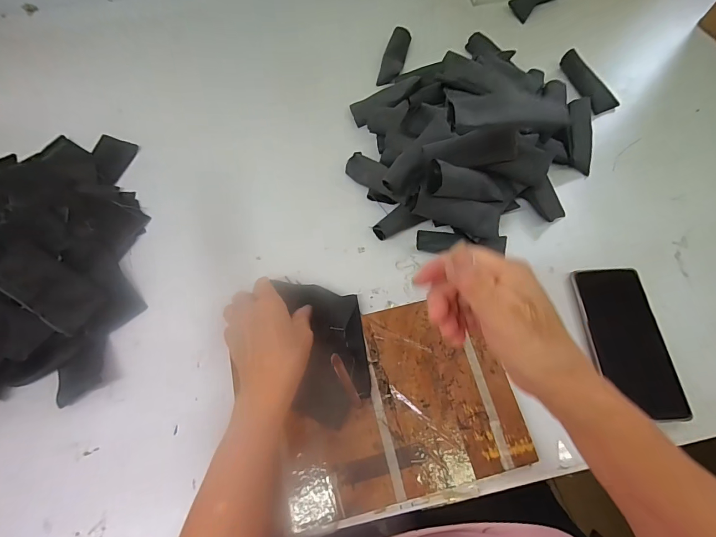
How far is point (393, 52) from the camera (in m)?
0.547
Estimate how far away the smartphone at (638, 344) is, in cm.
38.5
